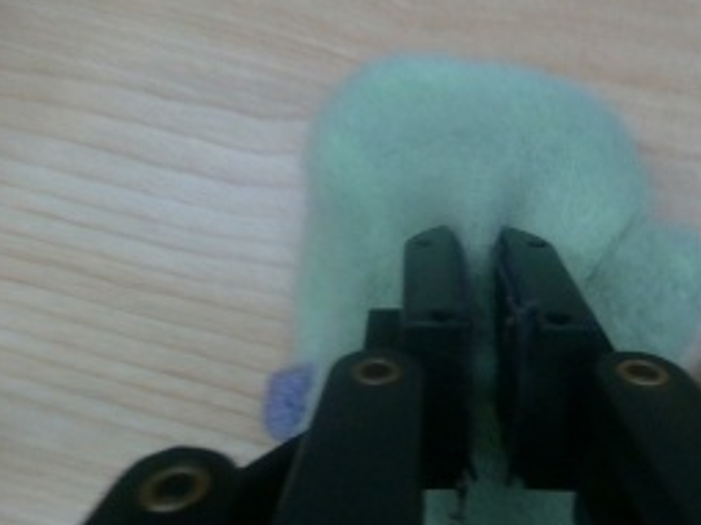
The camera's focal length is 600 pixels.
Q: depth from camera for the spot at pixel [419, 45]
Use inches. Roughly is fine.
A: From the lens, the spot at pixel [419, 45] is about 6 inches away.
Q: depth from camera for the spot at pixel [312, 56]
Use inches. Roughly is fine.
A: From the lens, the spot at pixel [312, 56] is about 6 inches away.
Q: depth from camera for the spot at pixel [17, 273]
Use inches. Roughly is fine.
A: From the lens, the spot at pixel [17, 273] is about 6 inches away.
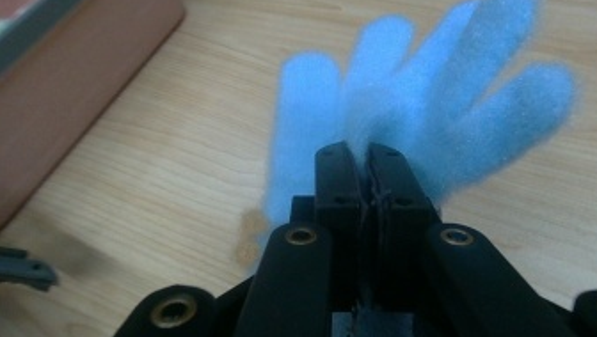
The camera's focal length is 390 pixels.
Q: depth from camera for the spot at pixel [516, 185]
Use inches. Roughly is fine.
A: From the lens, the spot at pixel [516, 185] is about 8 inches away.
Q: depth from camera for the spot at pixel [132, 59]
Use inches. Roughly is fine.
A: From the lens, the spot at pixel [132, 59] is about 12 inches away.
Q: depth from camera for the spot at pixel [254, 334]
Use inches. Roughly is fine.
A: From the lens, the spot at pixel [254, 334] is about 2 inches away.
